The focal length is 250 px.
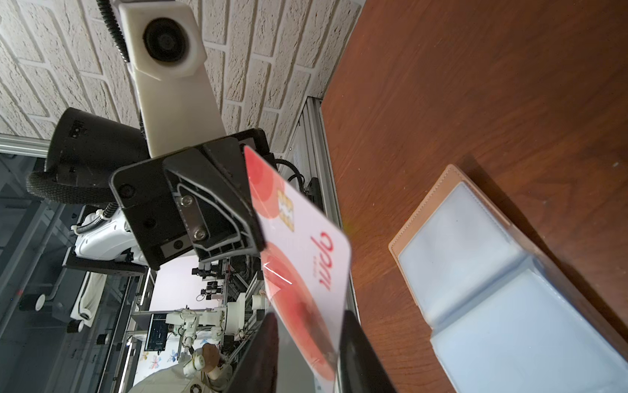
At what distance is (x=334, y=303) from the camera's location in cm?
7.5

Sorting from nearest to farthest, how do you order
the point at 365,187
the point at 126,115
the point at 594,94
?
the point at 594,94, the point at 365,187, the point at 126,115

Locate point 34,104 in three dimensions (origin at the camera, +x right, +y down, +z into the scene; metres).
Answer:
(-0.607, -0.188, 0.524)

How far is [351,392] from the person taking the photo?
73mm

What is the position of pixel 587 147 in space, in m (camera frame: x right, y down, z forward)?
(0.144, -0.024, 0.133)

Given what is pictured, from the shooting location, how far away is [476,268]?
0.582 ft

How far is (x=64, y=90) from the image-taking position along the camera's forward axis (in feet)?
1.660

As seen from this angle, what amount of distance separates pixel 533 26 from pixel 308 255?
20.2 centimetres

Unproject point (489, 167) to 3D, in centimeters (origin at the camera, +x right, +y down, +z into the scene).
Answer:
(12.6, -2.0, 18.1)

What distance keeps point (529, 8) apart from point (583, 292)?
16.3 centimetres

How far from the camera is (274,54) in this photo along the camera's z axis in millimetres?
500

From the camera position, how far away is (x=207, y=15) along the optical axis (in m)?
0.430

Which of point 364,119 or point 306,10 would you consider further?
point 306,10

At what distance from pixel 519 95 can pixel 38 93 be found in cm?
80.4

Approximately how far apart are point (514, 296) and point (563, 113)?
104 mm

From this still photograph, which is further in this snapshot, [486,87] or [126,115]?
[126,115]

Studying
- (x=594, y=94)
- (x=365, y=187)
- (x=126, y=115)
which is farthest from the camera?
(x=126, y=115)

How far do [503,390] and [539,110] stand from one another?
16.2cm

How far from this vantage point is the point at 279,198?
8.3 cm

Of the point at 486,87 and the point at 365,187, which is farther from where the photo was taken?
the point at 365,187

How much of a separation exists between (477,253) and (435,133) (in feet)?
0.342

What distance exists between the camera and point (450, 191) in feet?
0.658

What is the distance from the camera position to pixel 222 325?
42.26 inches
